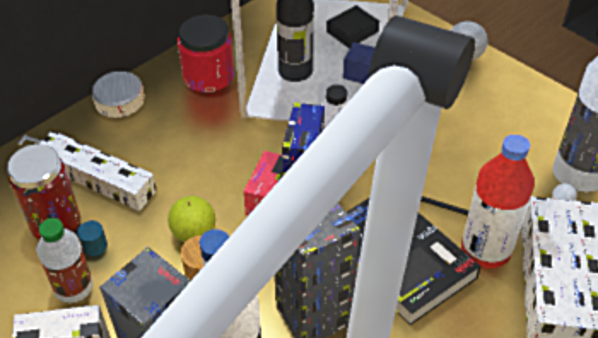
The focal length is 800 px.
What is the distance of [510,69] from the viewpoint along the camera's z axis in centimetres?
137.3

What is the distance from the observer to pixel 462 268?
1.070 m

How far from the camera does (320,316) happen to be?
0.985 metres

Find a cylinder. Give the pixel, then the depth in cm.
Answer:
[93, 238], 109.2 cm

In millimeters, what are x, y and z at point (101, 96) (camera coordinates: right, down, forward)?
(-327, -120, 1289)

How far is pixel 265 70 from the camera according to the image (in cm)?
137.1

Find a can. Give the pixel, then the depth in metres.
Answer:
(118,94), 1.291 metres

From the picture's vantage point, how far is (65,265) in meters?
1.002

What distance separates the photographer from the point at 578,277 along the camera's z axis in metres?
1.024

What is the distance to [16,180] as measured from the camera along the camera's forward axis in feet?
3.395

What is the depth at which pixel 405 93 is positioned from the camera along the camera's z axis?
1.832ft

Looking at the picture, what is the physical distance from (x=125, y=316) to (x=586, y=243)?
0.593 meters

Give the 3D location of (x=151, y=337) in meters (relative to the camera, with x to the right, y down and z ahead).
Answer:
(-0.100, 0.114, 0.530)

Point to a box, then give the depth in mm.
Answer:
(320, 279), 923 mm
